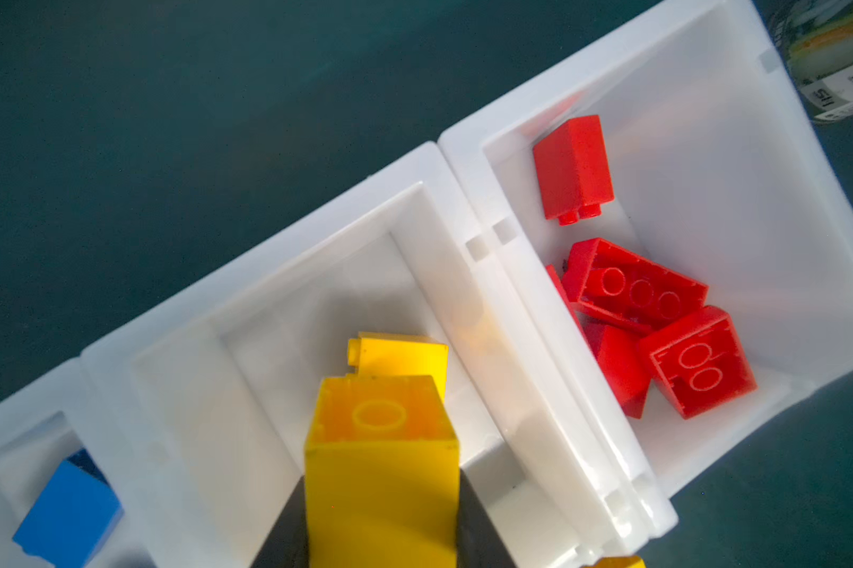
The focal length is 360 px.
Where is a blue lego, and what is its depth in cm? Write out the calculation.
Position in the image: (68, 524)
Endpoints: (41, 492), (107, 536)
Size in pixels = √((107 - 41)² + (536 - 492)²) = 79 px
Actual size ≈ 3.5 cm
Distance = focal length · actual size / size in pixels = 360 · 3.5 / 79 = 15.9 cm
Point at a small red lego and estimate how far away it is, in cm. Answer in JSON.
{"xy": [690, 354], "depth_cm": 16.5}
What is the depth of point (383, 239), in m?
0.187
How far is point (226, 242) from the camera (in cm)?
18.3
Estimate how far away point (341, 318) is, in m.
0.184
